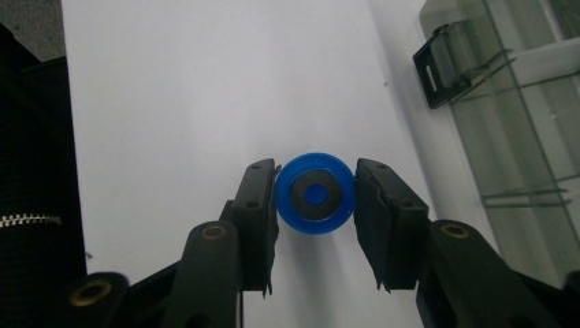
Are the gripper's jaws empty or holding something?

The jaws are holding something between their tips.

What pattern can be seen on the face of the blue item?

Concentric rings in blue and dark grey

Hey, which is nearer the camera, the point at [55, 238] or the point at [494, 30]?

The nearer one is the point at [494, 30].

What's the distance from my viewpoint to the black latch seen at [443, 62]?

Its depth is about 4.6 in.

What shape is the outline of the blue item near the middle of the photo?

Its outline is round, like a circle.

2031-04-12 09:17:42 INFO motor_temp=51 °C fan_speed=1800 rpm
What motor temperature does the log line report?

The log line reports a motor temperature of 51 °C.

Find the real distance, not the image one, between the point at [55, 119] and the black latch seen at [443, 62].

Around 10.4 in, point to point.

